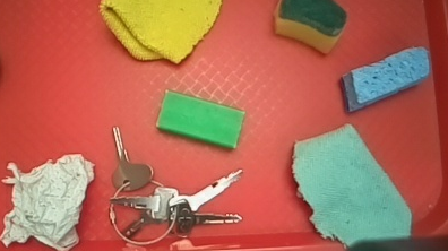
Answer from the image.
Determine the physical width of the green block at column 186, row 115.
1) 48 millimetres
2) 29 millimetres
Answer: 2) 29 millimetres
How long would a straight line from the green block at column 186, row 115 to the blue sponge at column 379, row 80 be?
1) 245 millimetres
2) 407 millimetres
3) 147 millimetres
4) 678 millimetres
Answer: 3) 147 millimetres
how long is the thing, the green block at column 186, row 115
1) 61 millimetres
2) 28 millimetres
Answer: 1) 61 millimetres
